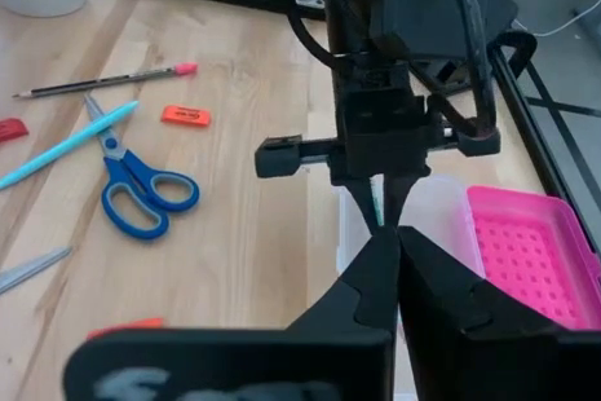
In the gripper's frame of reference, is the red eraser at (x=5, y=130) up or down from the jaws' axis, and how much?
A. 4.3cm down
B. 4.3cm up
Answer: A.
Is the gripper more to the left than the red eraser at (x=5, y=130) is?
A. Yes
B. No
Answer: B.
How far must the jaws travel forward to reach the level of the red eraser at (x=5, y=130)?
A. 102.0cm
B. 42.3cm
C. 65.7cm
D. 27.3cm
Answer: D.
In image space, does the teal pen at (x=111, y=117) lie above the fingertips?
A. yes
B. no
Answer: A.
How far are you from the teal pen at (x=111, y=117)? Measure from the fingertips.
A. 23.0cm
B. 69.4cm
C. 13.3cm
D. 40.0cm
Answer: D.
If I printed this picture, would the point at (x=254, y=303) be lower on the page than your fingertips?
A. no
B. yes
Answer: B.
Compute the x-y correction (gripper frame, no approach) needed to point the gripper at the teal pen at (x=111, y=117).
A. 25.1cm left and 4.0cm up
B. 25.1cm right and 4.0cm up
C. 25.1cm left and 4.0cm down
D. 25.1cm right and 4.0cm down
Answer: C.
